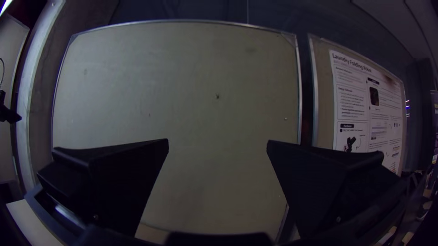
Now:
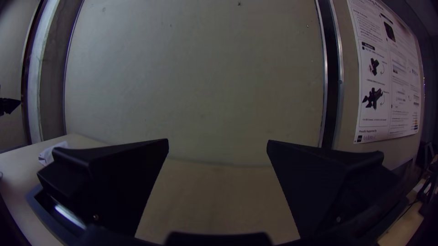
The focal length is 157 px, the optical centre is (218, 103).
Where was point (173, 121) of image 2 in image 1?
[156, 203]
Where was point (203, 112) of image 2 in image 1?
[181, 199]
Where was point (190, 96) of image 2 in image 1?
[169, 186]
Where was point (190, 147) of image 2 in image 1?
[171, 222]
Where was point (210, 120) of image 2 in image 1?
[187, 205]
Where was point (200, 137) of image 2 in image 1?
[179, 217]
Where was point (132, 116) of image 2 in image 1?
hidden
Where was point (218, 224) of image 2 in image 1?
out of view
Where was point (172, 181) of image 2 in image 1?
out of view
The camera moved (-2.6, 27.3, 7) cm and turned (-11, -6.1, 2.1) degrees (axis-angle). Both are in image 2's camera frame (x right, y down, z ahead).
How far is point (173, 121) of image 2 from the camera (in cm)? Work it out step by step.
Match in image 1: (156, 203)
Lens distortion: too large to triangulate
Estimated depth ≈ 60.7 cm
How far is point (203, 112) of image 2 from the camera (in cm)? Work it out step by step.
Match in image 1: (181, 199)
Lens distortion: too large to triangulate
Estimated depth ≈ 59.5 cm
